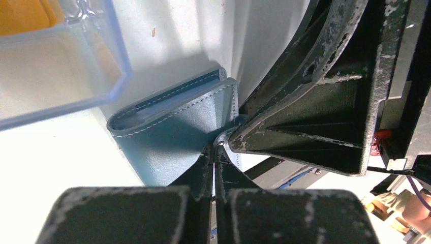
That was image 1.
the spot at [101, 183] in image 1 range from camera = 139 mm
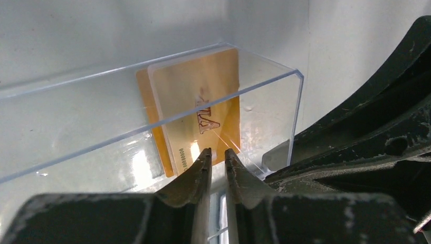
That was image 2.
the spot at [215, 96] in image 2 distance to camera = 146 mm
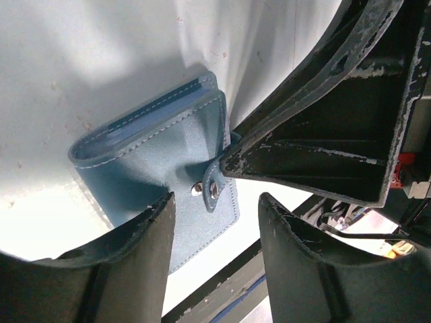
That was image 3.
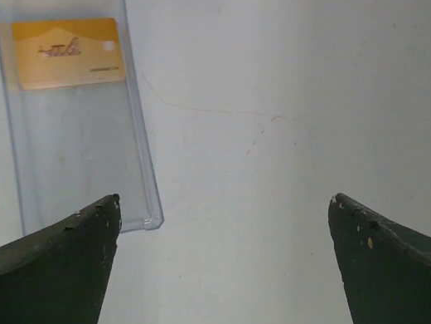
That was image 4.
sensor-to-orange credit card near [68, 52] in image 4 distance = 318 mm
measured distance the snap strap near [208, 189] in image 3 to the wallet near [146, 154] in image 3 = 50 mm
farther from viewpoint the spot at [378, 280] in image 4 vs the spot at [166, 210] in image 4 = the spot at [166, 210] in image 4
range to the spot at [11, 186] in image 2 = 125 mm
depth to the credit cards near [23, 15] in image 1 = 74 mm
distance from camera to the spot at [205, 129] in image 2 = 157 mm
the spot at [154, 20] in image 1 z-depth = 102 mm
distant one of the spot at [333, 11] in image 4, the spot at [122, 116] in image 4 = the spot at [333, 11] in image 4
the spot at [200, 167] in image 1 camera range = 102 mm
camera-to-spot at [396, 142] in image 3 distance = 114 mm
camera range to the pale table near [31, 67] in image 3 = 98 mm
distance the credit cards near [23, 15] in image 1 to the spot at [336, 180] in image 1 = 483 mm
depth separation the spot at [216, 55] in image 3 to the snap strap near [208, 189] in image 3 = 22 mm
